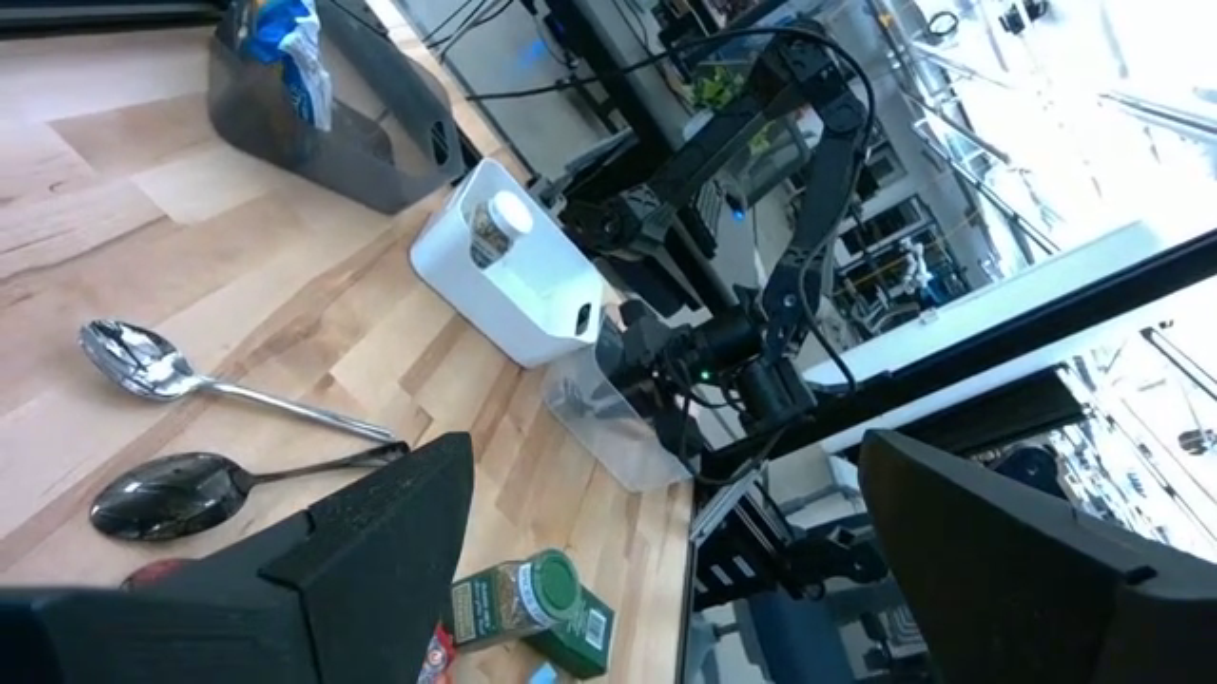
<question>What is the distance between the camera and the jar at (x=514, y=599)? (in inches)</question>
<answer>14.9 in.</answer>
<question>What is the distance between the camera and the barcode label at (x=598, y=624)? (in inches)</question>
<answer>20.4 in.</answer>
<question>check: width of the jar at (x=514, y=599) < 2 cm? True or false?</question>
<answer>False.</answer>
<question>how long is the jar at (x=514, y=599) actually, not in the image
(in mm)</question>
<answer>86 mm.</answer>
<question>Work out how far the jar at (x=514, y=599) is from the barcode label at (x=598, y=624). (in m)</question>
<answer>0.166 m.</answer>
